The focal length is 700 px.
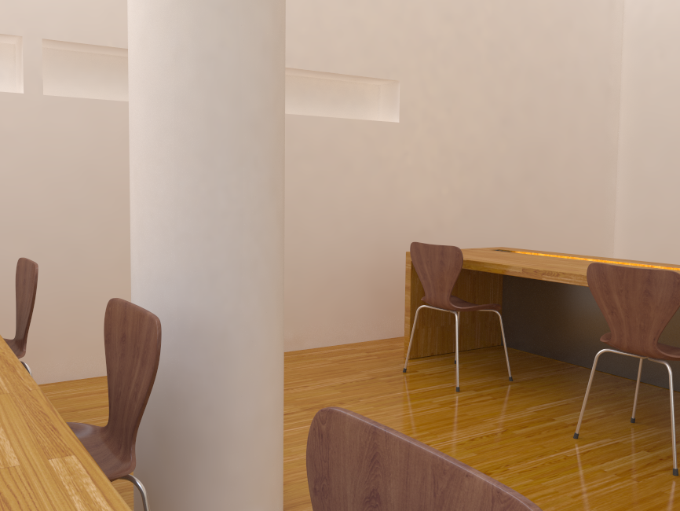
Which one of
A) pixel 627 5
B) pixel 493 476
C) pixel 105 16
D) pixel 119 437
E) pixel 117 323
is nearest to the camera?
pixel 119 437

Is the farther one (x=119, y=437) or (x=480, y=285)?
(x=480, y=285)

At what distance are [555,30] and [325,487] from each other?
16.3 ft

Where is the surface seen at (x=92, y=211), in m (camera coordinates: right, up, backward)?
(-1.22, 0.22, -3.43)

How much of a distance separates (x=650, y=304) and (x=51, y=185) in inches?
105

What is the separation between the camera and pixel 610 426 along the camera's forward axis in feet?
9.40

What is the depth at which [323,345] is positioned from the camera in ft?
13.9

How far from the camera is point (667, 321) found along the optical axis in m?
2.41

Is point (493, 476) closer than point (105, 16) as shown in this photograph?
Yes

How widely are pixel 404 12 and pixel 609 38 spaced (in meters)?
2.04

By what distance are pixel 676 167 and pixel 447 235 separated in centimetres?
194

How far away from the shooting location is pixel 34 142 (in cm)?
326

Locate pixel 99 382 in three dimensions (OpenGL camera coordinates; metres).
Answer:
(-1.18, -0.62, -3.41)

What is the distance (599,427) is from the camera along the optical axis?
9.36ft

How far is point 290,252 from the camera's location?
4056 millimetres

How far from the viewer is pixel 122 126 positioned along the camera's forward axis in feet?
11.4

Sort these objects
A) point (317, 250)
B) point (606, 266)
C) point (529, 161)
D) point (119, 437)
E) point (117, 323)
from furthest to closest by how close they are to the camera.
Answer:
1. point (529, 161)
2. point (317, 250)
3. point (606, 266)
4. point (117, 323)
5. point (119, 437)

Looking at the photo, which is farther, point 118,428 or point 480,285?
point 480,285

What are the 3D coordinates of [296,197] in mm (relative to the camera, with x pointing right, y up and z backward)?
(-254, 336, -4048)

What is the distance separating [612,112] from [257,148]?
14.8ft

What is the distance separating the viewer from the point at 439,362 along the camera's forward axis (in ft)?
12.8

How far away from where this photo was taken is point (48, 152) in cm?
329

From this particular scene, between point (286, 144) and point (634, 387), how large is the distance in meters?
2.24
